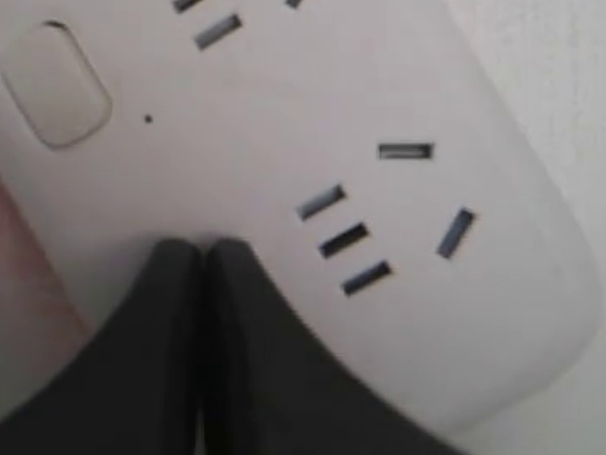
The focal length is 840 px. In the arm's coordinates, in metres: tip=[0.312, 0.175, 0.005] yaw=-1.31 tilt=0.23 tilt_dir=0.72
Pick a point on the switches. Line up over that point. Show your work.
Switches: pixel (51, 84)
Spot straight below the gripper: (212, 301)
Error right in the picture ~ -0.023 m
Error up in the picture ~ 0.036 m
Picture right, in the arm's axes = (cos(yaw), sin(yaw)) = (cos(-1.31), sin(-1.31)) = (0.258, -0.966)
Picture up, in the arm's axes = (-sin(yaw), cos(yaw)) = (0.966, 0.258)
Move = error right * picture right + error up * picture up = -0.023 * (0.258, -0.966) + 0.036 * (0.966, 0.258) = (0.029, 0.032) m
New position = tip + move = (0.312, 0.175) + (0.029, 0.032) = (0.341, 0.207) m
Length of the move = sqrt(0.029**2 + 0.032**2) = 0.043 m
Lined up before the move (within 0.02 m)? 0.043 >= 0.02, so no
